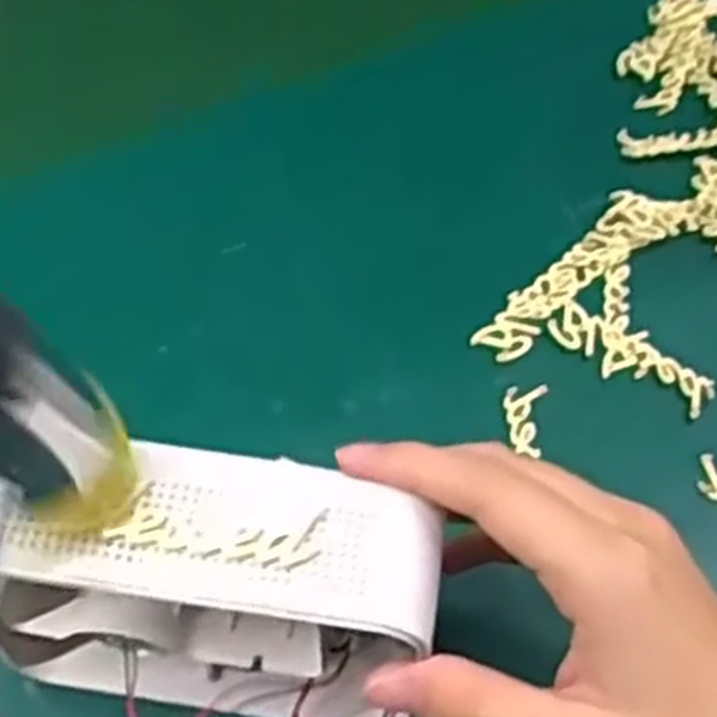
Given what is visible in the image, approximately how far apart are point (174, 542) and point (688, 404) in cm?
21.3

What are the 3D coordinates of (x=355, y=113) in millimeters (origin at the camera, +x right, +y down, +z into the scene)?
(-1, -105, 487)

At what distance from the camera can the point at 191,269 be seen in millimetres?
456

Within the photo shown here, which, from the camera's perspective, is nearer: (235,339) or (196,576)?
(196,576)

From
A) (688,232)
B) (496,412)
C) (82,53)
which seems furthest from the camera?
(82,53)

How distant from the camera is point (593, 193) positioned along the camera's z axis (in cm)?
45.9

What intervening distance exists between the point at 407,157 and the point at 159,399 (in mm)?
146

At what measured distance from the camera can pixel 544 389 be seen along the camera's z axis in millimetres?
408

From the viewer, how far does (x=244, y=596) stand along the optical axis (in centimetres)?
27.3

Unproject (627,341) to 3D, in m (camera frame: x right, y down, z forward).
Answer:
(0.100, -0.006, 0.420)

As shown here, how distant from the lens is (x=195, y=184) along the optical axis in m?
0.48

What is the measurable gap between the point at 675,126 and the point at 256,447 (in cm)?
22.6

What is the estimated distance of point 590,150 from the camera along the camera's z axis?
1.547 feet

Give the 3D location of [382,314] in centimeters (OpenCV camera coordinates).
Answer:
(0.9, -1.7, 43.5)

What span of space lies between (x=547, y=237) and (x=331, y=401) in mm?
111

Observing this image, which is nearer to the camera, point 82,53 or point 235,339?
point 235,339

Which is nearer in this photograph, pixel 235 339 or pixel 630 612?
pixel 630 612

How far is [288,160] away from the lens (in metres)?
0.48

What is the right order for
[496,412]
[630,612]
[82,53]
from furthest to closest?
[82,53] > [496,412] > [630,612]

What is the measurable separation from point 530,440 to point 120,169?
0.22 m

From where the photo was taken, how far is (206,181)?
0.48m

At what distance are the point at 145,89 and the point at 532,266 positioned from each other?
0.19 metres

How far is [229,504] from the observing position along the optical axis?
28.4cm
